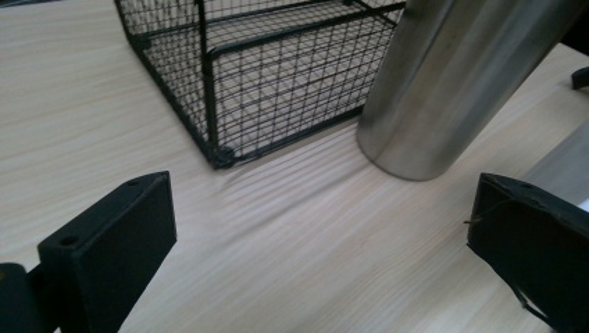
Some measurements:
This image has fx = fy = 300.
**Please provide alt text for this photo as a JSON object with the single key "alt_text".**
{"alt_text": "A black wire mesh basket beside a silver metal cylinder, seen between two dark gripper fingers."}

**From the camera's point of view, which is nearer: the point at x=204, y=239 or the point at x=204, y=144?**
the point at x=204, y=239

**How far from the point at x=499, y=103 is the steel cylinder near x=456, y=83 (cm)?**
3.7 centimeters

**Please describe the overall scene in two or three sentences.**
A black wire mesh basket and a brushed, silver-coloured metal cylinder stand close together on a light wood-grained surface. Two dark gripper fingers extend into view from the lower left and lower right. The surface between the fingers is empty.

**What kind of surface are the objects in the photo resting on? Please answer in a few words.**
A pale, wood-grained surface.

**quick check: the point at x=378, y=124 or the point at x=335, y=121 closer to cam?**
the point at x=378, y=124

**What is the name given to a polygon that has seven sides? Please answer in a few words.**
A heptagon.

